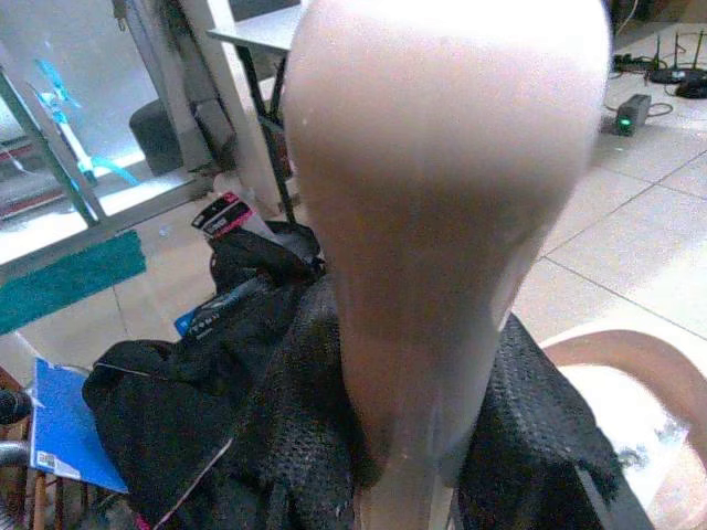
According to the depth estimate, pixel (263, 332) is 84.6 cm from the camera.
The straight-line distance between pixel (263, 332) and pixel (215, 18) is 96.7 cm.
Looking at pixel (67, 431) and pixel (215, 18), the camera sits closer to pixel (67, 431).
